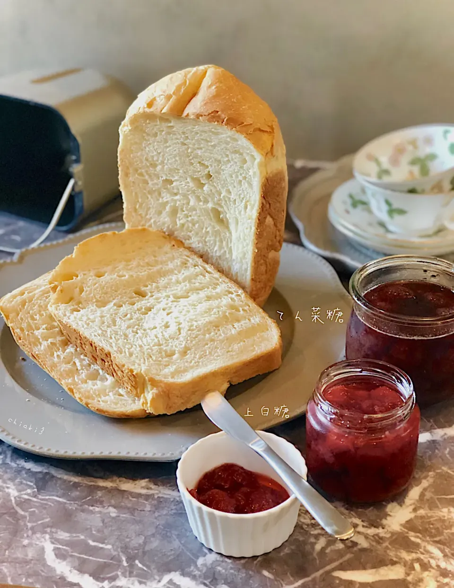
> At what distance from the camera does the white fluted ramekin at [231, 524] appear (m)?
0.455 meters
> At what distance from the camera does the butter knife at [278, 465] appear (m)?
0.470 meters
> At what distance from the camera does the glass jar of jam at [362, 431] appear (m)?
0.478 meters
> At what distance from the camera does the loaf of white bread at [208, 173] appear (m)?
0.625 meters
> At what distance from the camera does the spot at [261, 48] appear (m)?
0.806 meters
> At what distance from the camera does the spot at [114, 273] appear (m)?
0.623 meters
